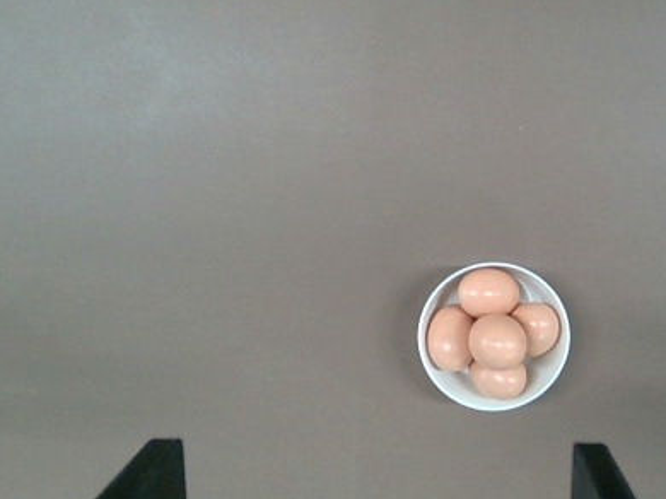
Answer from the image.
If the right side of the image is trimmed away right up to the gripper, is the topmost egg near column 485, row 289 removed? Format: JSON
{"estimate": "yes"}
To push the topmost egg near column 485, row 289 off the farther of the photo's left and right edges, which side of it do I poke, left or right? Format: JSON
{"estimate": "right"}
